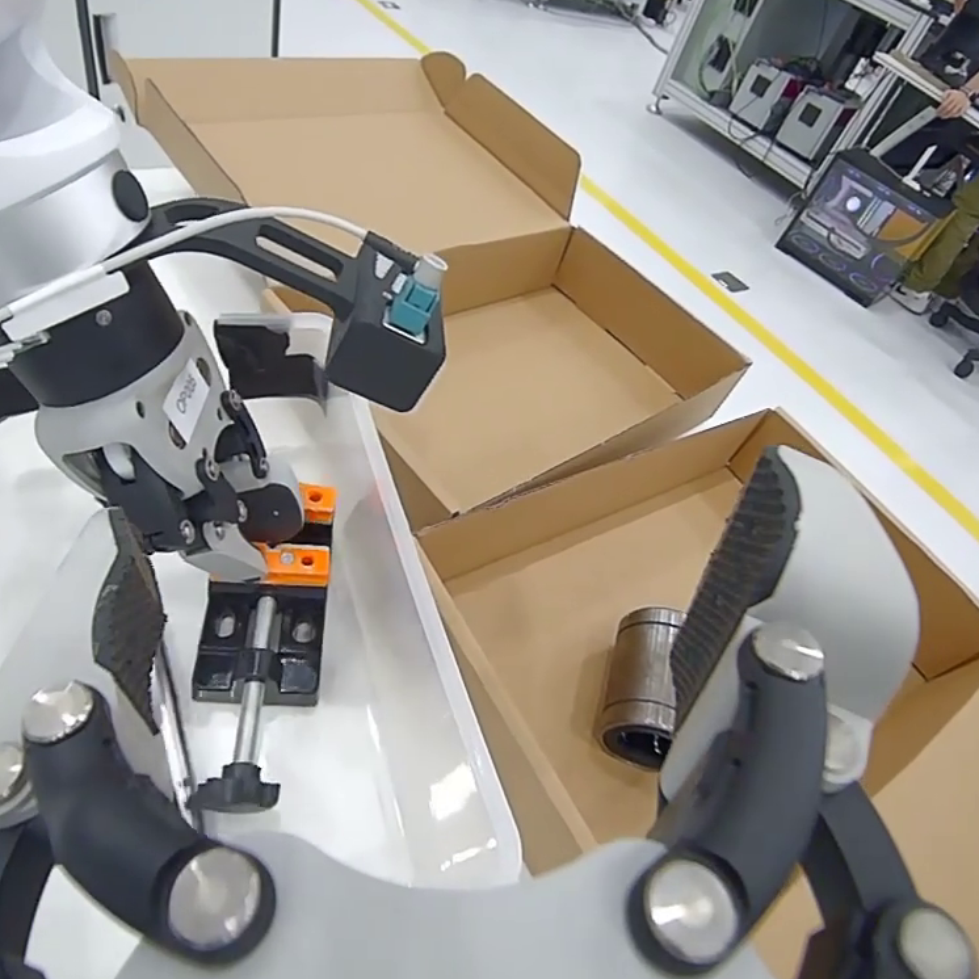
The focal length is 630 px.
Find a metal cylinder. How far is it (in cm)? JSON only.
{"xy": [639, 685], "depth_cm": 31.6}
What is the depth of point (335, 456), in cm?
36.8
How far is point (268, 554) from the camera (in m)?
0.312
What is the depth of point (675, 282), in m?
2.265
